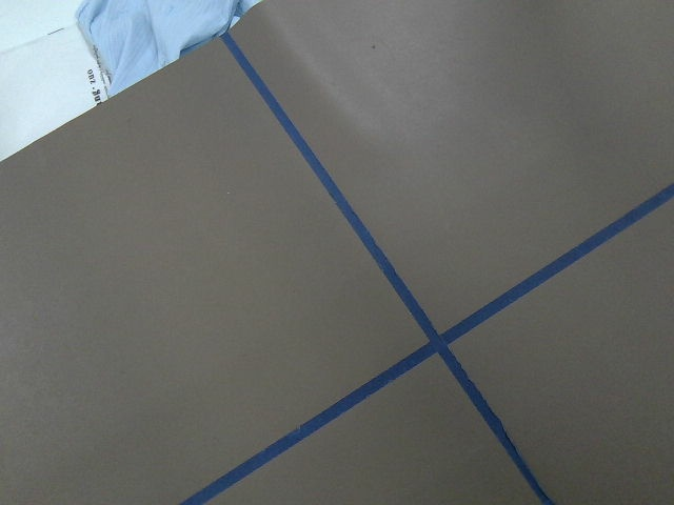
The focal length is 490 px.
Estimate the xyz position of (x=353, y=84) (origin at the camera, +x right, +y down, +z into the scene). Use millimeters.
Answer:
(16, -169, 485)

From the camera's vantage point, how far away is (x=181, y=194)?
471 millimetres

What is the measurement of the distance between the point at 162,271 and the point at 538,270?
33.0 cm

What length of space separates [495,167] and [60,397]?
1.421ft

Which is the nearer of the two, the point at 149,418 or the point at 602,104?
the point at 149,418

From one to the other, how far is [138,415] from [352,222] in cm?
24.6

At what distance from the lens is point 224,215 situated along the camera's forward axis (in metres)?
0.459

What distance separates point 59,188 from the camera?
49.0 cm

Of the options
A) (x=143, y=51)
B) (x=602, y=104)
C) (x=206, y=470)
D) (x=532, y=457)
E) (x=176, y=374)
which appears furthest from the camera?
(x=143, y=51)

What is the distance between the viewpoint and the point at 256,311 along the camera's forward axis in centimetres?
42.7

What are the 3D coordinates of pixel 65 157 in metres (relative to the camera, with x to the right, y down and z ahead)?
(-0.278, -0.101, 0.501)

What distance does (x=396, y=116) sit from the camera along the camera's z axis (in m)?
0.469

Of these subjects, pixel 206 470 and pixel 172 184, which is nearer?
pixel 206 470

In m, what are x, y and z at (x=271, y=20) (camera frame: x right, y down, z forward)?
(-0.071, -0.251, 0.522)

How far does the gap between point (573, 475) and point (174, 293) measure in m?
0.355

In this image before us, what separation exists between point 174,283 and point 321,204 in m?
0.152

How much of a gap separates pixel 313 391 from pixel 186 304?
13.8cm

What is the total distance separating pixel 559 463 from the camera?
36.3 centimetres

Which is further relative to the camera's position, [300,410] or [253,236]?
[253,236]

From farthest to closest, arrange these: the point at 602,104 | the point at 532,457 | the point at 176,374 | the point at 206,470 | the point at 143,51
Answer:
the point at 143,51 > the point at 602,104 > the point at 176,374 > the point at 206,470 > the point at 532,457

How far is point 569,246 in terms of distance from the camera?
411mm

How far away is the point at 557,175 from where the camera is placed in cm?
43.1

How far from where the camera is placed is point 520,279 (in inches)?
16.04
